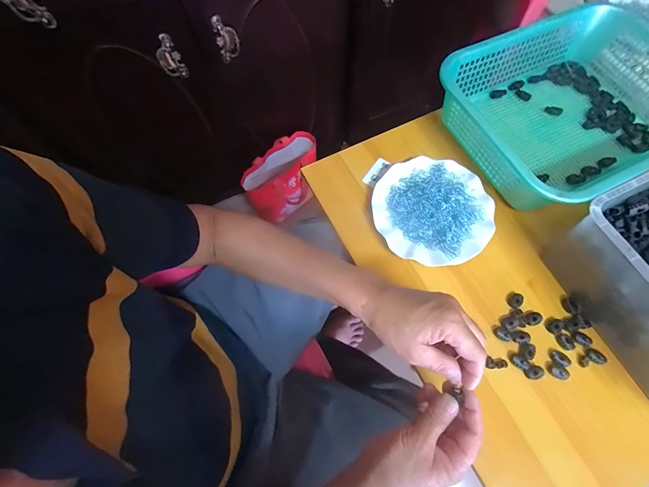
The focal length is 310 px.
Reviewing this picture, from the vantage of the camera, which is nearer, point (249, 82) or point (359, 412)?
point (359, 412)

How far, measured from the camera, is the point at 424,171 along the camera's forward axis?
1.669 feet

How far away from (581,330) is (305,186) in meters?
0.725

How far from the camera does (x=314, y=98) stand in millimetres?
858

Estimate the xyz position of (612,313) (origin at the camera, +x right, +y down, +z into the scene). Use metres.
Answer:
(0.375, 0.091, 0.405)

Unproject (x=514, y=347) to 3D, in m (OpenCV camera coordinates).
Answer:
(0.258, 0.141, 0.423)

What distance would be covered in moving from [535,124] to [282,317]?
1.848 feet

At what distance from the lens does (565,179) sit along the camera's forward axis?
51.6cm

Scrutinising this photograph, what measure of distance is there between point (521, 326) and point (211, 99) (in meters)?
0.770

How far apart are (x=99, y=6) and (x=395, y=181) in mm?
517

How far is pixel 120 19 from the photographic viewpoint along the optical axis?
0.490 metres

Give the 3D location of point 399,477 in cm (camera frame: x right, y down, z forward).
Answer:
(7.0, 21.9, 29.1)

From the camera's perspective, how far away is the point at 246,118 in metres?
0.833

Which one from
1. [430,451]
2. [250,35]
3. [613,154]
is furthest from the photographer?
[250,35]

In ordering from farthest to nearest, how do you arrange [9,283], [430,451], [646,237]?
[646,237] → [430,451] → [9,283]

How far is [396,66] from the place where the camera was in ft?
2.726

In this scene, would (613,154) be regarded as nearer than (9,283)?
No

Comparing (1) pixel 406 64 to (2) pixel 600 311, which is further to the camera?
(1) pixel 406 64

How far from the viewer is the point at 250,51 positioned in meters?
0.661

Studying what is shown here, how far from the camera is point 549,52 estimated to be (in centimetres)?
58.3

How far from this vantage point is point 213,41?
0.591 metres

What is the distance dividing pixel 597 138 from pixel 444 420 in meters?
0.557

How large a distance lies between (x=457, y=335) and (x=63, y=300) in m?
0.314
